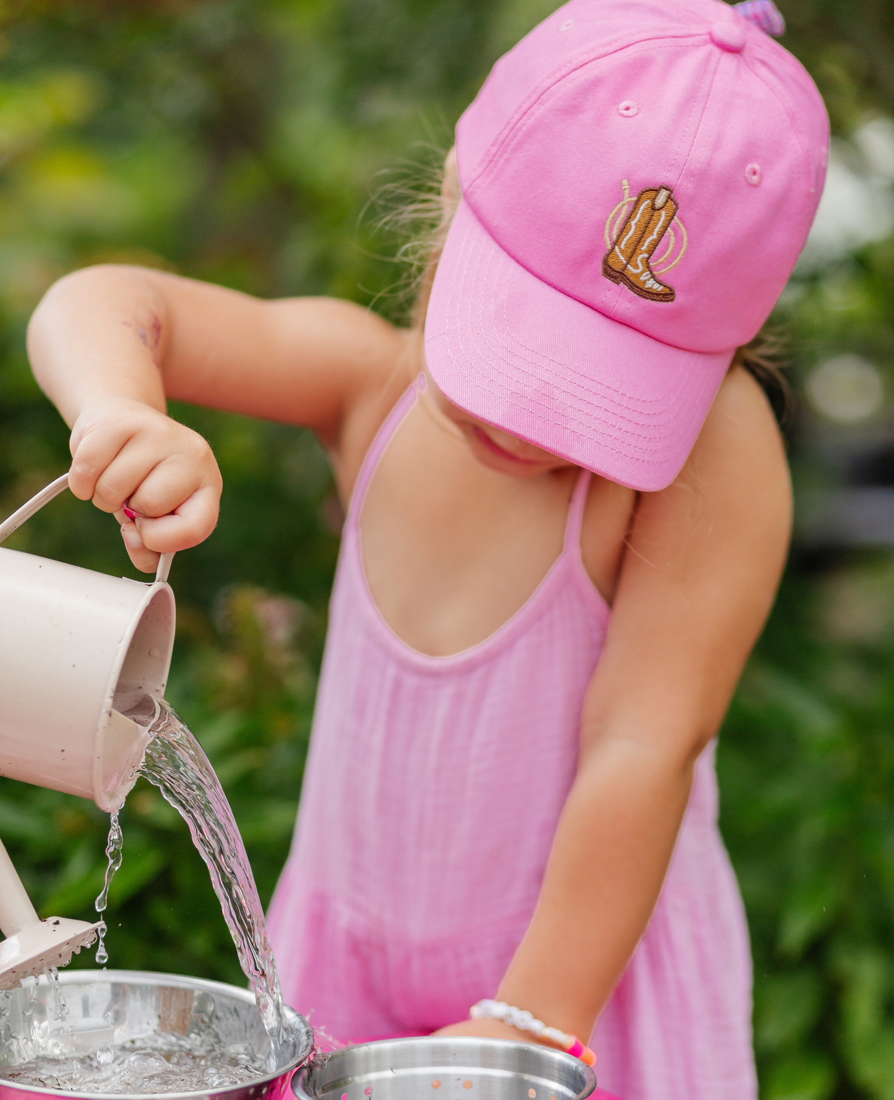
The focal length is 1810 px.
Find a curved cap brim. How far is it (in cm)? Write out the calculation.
Position in the image: (562, 365)
Opposite edges: (432, 288), (691, 446)
Size in pixels = √((691 − 432)² + (446 − 288)²) = 303 px
Actual size ≈ 12.3 cm
Depth = focal length × actual size ÷ size in pixels = 1810 × 12.3 ÷ 303 = 73.5 cm
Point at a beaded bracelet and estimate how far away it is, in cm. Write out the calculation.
Position in the image: (531, 1027)
Opposite edges: (473, 1005), (595, 1055)
Size in pixels = √((595 − 473)² + (1055 − 1005)²) = 132 px
Actual size ≈ 5.3 cm
Depth = focal length × actual size ÷ size in pixels = 1810 × 5.3 ÷ 132 = 72.7 cm
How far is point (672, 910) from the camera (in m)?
0.855
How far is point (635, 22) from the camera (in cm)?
72.9
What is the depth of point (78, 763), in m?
0.600
